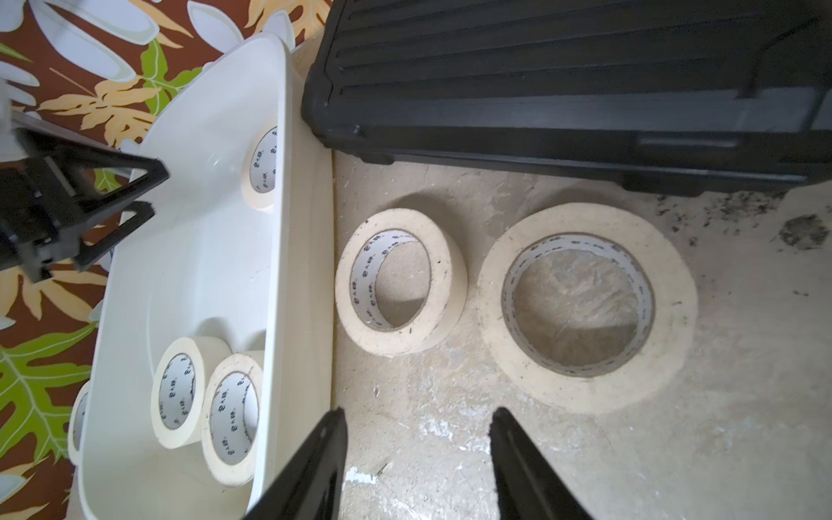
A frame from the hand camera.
<question>Suppose the art tape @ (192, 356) and the roll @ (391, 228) swapped positions. From the camera's view, which side of the roll would the art tape sit on, left or right?</question>
<answer>Right.</answer>
<question>If you flipped this picture across its horizontal axis, on which side of the roll would the art tape be: left or right?</question>
<answer>Left.</answer>
<question>Scrolling through this picture from its lower end, which of the roll or the art tape do you come across first?</question>
<answer>The art tape.</answer>
<question>If fog creeps into the image from the top edge, which of the roll or the art tape is swallowed first?</question>
<answer>The roll.</answer>
